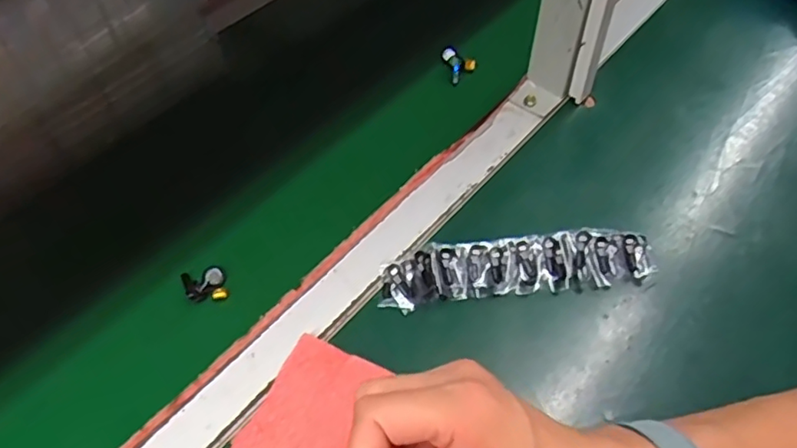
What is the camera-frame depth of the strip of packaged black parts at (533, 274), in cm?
44.8
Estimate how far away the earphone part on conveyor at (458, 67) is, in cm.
61.1
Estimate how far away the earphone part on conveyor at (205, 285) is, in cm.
45.3
